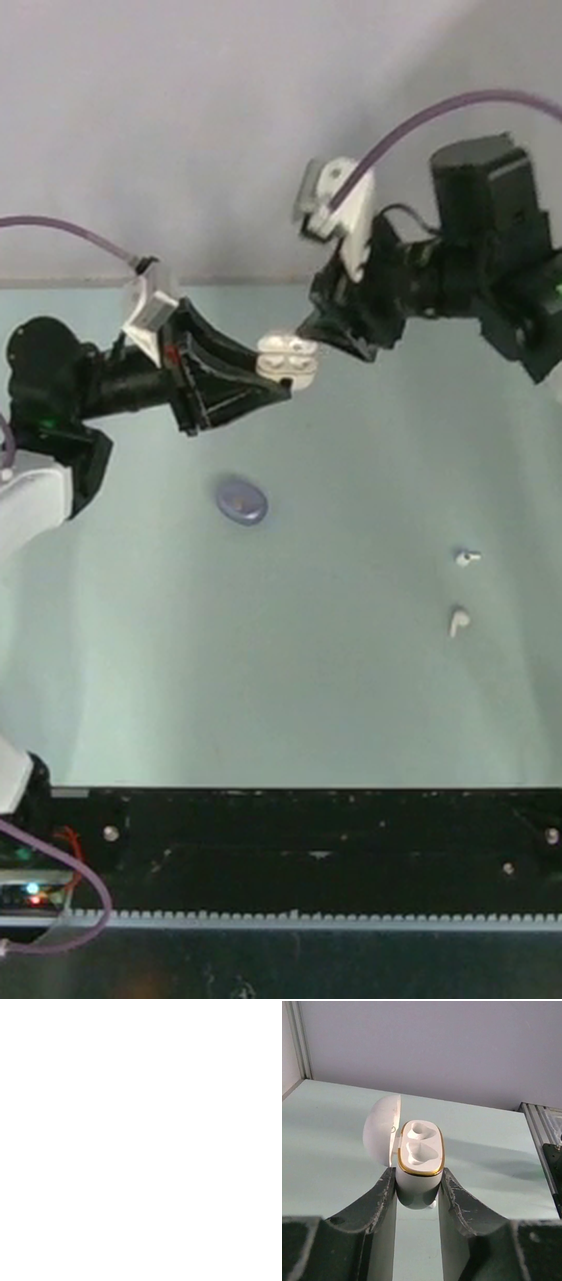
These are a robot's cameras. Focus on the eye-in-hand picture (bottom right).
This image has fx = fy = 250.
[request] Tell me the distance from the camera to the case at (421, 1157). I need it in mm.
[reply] approximately 120 millimetres
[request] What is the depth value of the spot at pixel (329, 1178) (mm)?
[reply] approximately 513 millimetres
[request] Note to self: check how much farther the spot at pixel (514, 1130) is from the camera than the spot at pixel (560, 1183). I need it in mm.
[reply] approximately 157 millimetres
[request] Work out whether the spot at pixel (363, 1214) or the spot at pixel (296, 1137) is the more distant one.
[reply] the spot at pixel (296, 1137)
